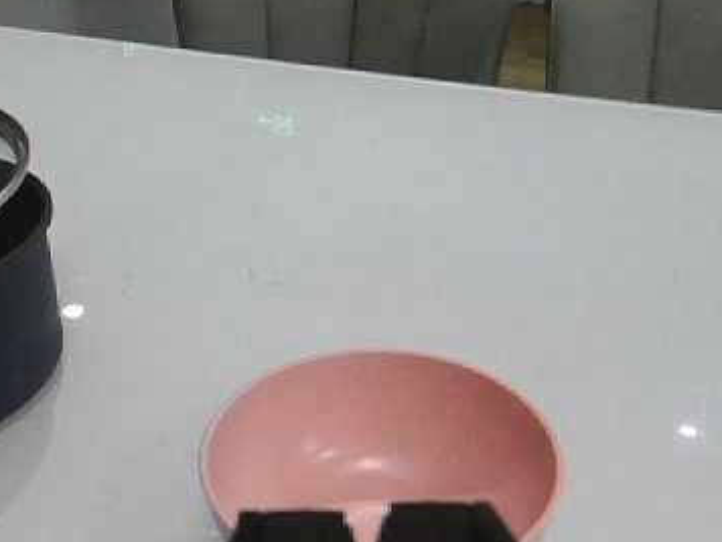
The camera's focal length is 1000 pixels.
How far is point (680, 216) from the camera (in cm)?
67.2
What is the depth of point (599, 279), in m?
0.60
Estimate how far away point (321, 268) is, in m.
0.61
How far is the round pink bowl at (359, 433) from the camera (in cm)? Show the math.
Real size ≈ 13.7 cm
Opposite edges: (203, 484), (552, 432)
Apparent size = √((552 − 203)² + (484 − 432)²) = 353 px
Distance = focal length × real size ÷ apparent size = 1000 × 13.7 ÷ 353 = 38.8 cm
